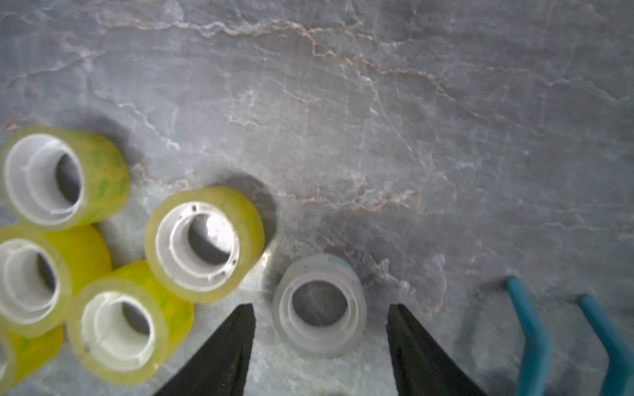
Would the gripper have to move left or right to meet the tape roll at x=91, y=202?
(a) left
(b) right

(a)

I need the approach-axis distance from the fingertips to the tape roll at x=91, y=202.
(a) 0.033 m
(b) 0.021 m

(b)

Hey, is the adjacent roll at x=122, y=347 within 0.04 m of your fingertips right now?
(a) Yes
(b) No

(b)

